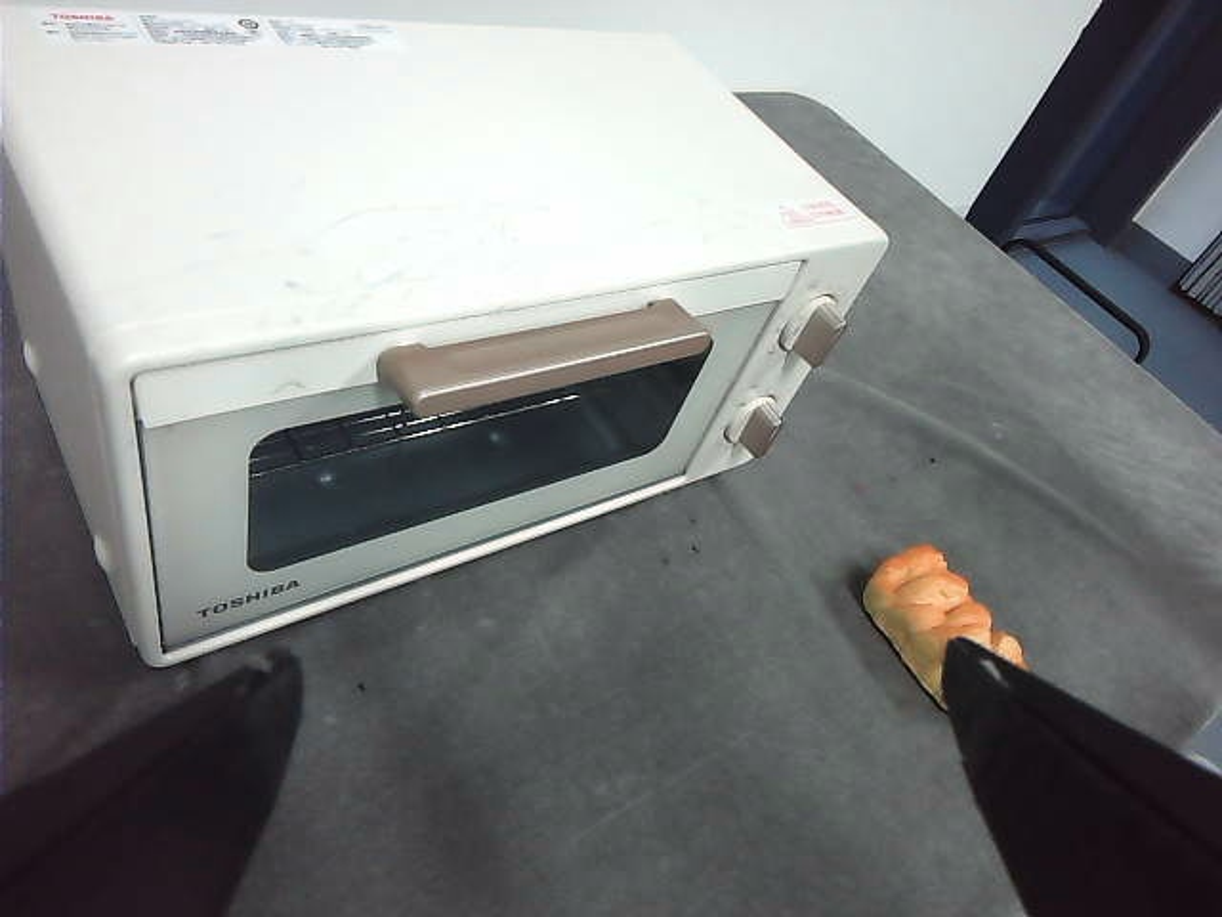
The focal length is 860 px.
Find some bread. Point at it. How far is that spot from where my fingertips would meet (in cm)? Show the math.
Where the fingertips would meet: pixel (632, 667), depth ~ 12.3 cm
Bread: pixel (932, 606), depth ~ 50.3 cm
Ahead = object depth - fingertip depth = 50.3 - 12.3 = 38.0 cm
Right of the fingertips ~ 17.7 cm
Down from the fingertips ~ 5.6 cm
Straight-line distance = sqrt(ahead**2 + right**2 + down**2) = sqrt(38.0**2 + 17.7**2 + 5.6**2) = 42.3 cm
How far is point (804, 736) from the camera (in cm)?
47.1
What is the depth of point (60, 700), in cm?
36.7
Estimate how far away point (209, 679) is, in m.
0.39
